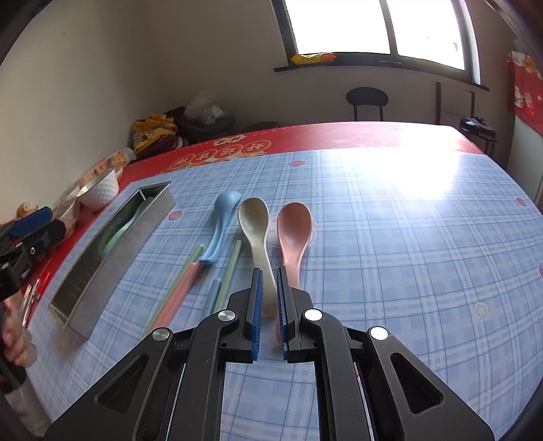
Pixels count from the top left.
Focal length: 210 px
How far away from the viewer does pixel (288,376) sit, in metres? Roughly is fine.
Roughly 0.12 m.
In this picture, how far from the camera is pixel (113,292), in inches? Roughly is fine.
Roughly 8 in.
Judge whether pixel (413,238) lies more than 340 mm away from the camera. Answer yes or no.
No.
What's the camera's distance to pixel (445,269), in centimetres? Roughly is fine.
Roughly 14 cm.
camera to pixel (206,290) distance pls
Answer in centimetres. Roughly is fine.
Roughly 19 cm.
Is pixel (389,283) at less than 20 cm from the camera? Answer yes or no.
Yes.
